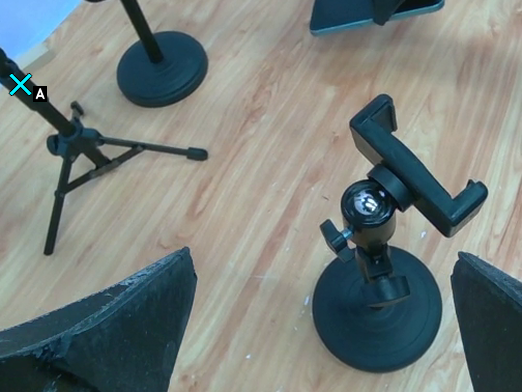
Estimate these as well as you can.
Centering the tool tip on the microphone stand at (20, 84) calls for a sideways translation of 25.0 cm to the left.
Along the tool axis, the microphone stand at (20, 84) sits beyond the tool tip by 22.5 cm.
